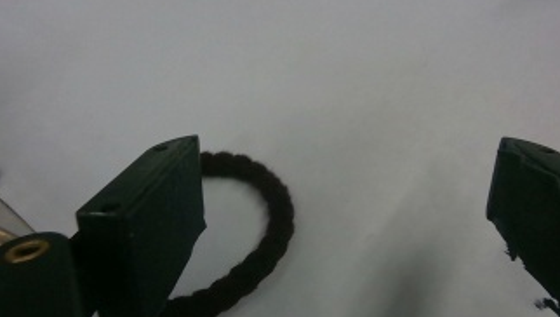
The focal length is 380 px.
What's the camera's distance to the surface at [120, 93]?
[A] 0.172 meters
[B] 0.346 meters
[A] 0.172 meters
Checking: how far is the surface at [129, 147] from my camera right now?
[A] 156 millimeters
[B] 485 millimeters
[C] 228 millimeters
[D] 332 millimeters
[A] 156 millimeters
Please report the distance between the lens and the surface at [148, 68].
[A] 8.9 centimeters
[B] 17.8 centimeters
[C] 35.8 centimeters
[B] 17.8 centimeters
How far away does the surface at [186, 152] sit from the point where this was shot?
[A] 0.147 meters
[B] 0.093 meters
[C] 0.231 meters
[B] 0.093 meters
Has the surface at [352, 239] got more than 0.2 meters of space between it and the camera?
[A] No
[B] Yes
[A] No
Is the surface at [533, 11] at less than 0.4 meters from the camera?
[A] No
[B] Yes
[B] Yes
